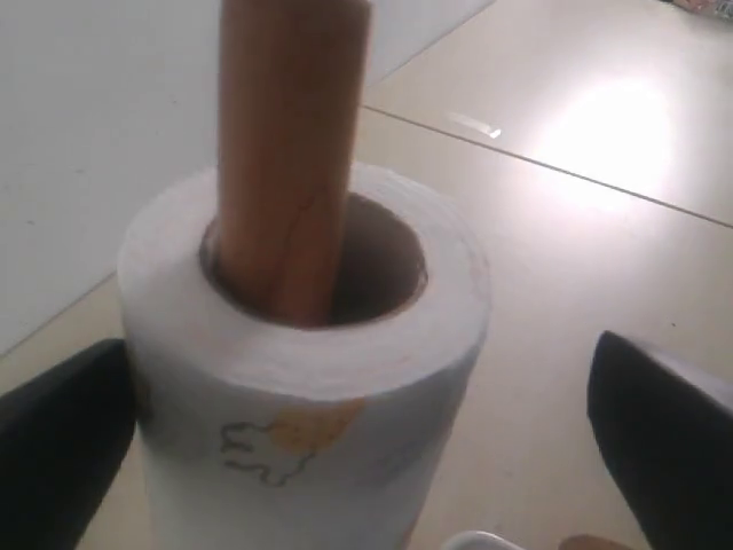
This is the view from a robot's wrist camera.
Align with the cardboard tube at (293, 54): left or right?
Left.
Align with the paper towel roll: left or right?
Left.
distance from camera to the paper towel roll (m)?
0.086 m.
